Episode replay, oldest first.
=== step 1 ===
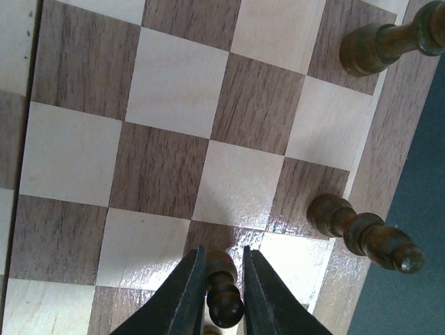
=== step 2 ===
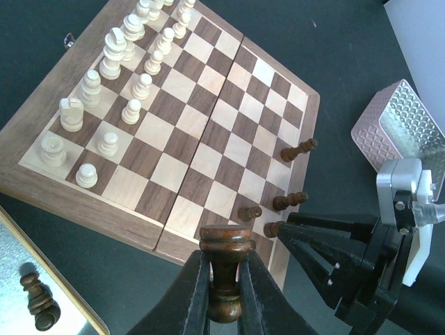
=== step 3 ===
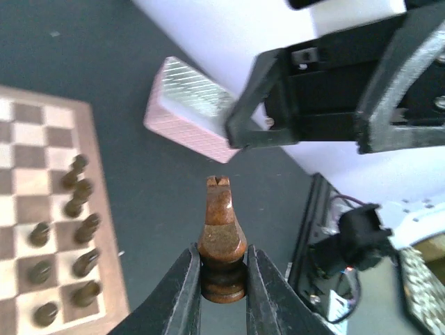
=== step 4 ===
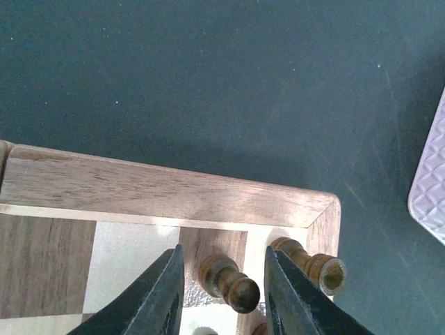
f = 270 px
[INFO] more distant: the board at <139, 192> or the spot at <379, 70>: spot at <379, 70>
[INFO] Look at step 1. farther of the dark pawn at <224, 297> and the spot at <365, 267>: spot at <365, 267>
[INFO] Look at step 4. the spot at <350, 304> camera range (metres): 0.177
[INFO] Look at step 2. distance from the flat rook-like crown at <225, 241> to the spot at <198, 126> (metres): 0.218
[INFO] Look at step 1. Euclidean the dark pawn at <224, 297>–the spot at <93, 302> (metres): 0.053
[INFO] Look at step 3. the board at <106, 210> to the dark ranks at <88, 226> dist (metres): 0.055
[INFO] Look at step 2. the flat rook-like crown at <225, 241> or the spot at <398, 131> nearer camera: flat rook-like crown at <225, 241>
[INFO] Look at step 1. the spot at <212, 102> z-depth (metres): 0.095
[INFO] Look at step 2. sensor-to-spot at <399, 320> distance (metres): 0.200
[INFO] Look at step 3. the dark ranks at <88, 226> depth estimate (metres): 0.247
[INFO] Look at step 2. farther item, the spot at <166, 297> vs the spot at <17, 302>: spot at <17, 302>
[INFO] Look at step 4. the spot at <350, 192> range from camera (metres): 0.179
